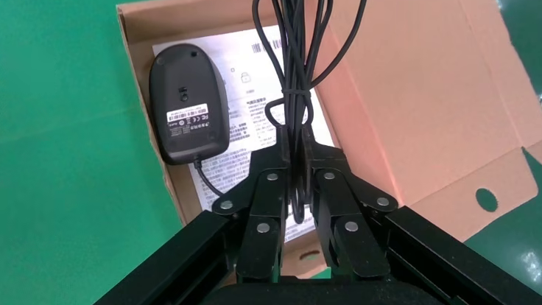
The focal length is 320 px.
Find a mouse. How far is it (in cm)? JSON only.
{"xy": [188, 104], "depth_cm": 26.2}
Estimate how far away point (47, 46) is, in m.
0.263
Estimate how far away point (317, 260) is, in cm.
27.0
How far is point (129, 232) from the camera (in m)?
0.256
